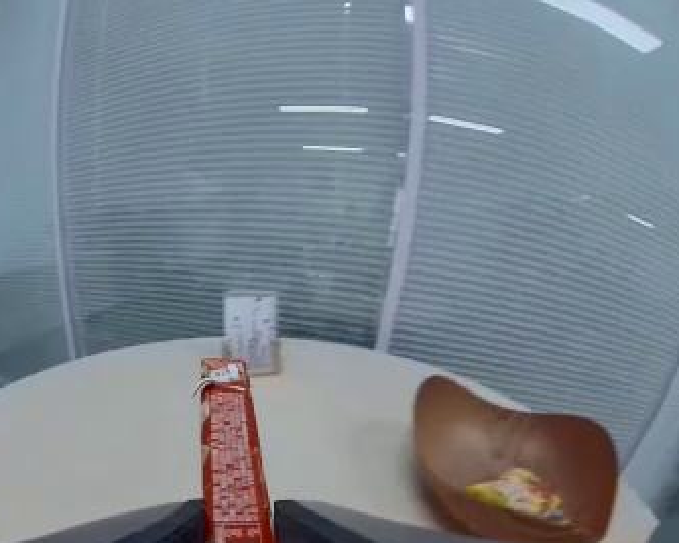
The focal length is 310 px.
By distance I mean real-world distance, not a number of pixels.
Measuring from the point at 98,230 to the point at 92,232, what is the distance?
0.094 ft

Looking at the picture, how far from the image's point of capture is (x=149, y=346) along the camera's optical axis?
513 mm

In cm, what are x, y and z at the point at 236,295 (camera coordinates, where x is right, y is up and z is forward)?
(-16.7, -3.7, 49.3)

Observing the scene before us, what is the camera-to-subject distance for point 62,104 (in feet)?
2.49

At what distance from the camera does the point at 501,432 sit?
365mm

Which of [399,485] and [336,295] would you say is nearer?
[399,485]

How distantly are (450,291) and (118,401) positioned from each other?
0.78 meters

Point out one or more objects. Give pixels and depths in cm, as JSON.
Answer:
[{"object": "small white printed box", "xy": [253, 330], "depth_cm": 49.8}, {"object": "long red snack stick", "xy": [232, 485], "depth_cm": 8.8}, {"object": "brown wooden bowl", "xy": [503, 448], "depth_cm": 35.1}]

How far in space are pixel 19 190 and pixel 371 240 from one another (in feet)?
4.13

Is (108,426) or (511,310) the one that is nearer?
(108,426)

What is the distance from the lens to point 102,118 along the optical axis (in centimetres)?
77.3

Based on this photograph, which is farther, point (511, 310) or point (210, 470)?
point (511, 310)

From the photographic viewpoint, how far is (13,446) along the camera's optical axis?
175 mm

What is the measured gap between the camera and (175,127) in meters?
0.79

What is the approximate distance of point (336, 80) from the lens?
0.78 m

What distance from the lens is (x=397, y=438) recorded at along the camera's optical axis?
1.236 ft

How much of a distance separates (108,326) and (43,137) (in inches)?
29.07

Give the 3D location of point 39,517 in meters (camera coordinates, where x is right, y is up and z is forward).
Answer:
(-0.243, -0.200, 0.119)
